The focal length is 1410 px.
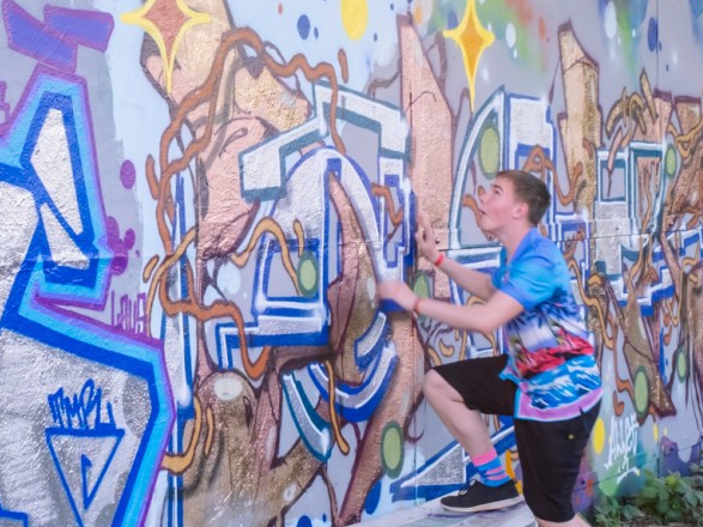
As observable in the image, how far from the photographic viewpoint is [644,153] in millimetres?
7903

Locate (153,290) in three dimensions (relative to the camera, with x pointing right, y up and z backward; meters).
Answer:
(-0.63, -0.09, -4.48)

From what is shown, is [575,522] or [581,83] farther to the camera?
[581,83]

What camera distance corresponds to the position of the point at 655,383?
8.09m

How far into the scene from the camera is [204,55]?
468 centimetres

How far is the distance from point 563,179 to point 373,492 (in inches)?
83.1

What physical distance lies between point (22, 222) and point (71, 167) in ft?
0.85

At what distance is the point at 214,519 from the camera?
4.79 m

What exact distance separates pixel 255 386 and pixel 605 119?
323 cm

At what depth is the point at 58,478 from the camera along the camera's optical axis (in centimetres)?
416

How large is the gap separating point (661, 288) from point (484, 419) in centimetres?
237

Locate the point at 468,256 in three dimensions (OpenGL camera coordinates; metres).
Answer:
(0.50, 0.03, -6.24)

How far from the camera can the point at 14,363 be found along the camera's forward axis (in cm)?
398

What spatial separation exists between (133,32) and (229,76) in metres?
0.51

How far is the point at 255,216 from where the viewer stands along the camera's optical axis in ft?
16.2

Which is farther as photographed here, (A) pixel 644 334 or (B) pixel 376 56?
(A) pixel 644 334

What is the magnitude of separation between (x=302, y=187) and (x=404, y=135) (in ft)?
2.49

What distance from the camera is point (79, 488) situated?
4.24 metres

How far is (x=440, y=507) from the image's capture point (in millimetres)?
5791

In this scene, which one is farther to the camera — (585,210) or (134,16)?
(585,210)

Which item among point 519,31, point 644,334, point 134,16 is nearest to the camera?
point 134,16

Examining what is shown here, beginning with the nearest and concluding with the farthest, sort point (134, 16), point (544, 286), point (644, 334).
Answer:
1. point (134, 16)
2. point (544, 286)
3. point (644, 334)

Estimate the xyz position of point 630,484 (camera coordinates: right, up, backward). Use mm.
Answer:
(1455, -1157, -7687)
